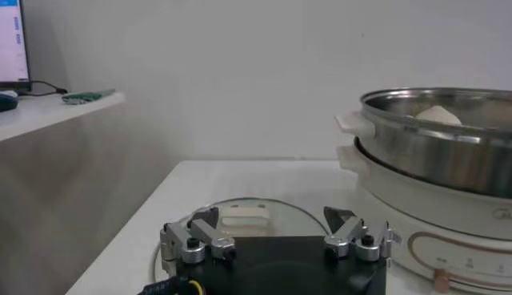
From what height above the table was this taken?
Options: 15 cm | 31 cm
31 cm
